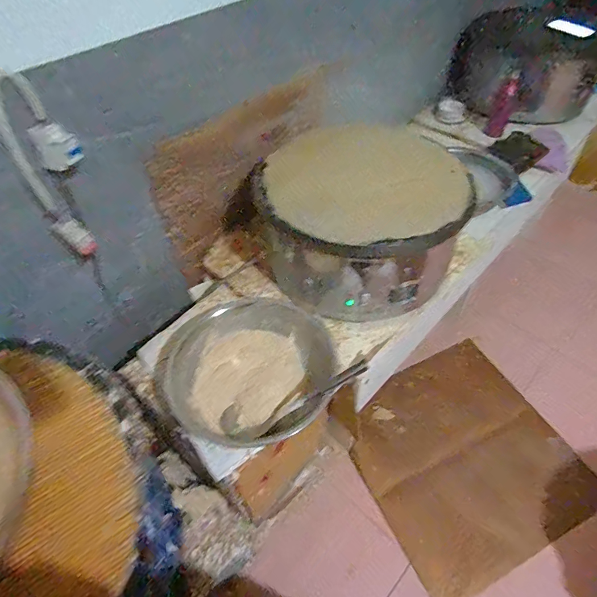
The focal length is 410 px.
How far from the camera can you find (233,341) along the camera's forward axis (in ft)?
3.478

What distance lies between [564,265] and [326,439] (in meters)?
1.603

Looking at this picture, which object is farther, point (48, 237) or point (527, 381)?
point (527, 381)

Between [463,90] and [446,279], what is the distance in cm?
96.6

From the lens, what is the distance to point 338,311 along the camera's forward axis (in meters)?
1.091

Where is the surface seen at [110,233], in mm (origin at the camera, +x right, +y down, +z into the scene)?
(-491, -170, 1074)

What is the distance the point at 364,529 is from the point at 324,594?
23.3 cm

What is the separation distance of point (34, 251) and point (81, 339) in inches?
11.88

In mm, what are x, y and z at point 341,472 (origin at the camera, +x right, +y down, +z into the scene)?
(155, 620, 1467)

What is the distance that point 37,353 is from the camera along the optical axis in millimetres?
814

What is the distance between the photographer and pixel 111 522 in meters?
0.605

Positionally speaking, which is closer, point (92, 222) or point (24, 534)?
point (24, 534)

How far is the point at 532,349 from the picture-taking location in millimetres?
2177

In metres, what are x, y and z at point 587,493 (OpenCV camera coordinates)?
(0.898, 0.608, 1.278)

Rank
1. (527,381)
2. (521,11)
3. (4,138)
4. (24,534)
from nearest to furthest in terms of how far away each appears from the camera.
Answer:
(24,534) → (4,138) → (521,11) → (527,381)

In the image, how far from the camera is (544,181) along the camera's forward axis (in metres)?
1.547

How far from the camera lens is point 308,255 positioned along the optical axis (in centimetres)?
102.4

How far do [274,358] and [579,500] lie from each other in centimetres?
108.3

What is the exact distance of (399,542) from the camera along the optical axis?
1.335 m

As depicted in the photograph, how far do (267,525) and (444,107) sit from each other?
1723mm

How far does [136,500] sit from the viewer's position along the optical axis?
653 mm

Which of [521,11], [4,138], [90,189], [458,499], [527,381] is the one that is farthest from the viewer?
[527,381]

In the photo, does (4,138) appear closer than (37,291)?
Yes
